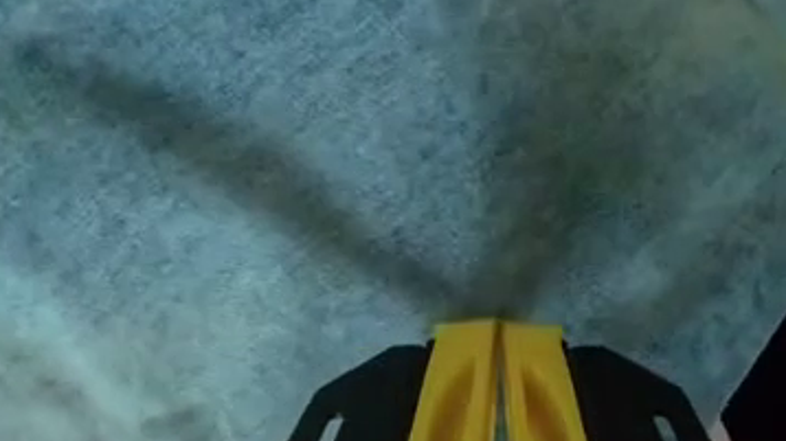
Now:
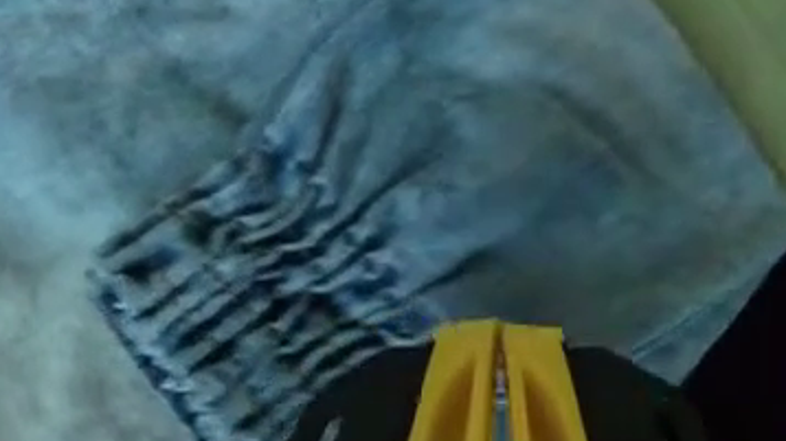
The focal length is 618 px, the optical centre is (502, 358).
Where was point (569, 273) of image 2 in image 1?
[595, 245]
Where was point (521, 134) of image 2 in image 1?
[514, 61]
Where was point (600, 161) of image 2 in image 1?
[626, 84]
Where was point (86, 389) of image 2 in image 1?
out of view
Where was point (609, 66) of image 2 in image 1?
out of view
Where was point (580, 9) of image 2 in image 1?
out of view
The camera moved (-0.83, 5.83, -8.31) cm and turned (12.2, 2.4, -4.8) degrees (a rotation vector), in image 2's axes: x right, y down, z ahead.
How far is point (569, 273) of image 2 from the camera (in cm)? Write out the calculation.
In image 1: (595, 245)
Lens distortion: small
Corrected for the turn = (595, 245) rotated by (-12.2, -2.4, 4.8) degrees = (571, 385)
Disparity in y = 385 − 273 = 112 px
Pixels from centre = 385 − 358 = 27 px
Depth = (focal length × move down − pixels from centre × move ahead) / disparity = (618 × 5.83 − 27 × (-8.31)) / 112 = (3602.94 − (-224.37)) / 112 = 3827.31 / 112 = 34.2 cm
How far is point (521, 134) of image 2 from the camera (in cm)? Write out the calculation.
In image 1: (514, 61)
Lens distortion: too large to triangulate
Estimated depth ≈ 32.9 cm
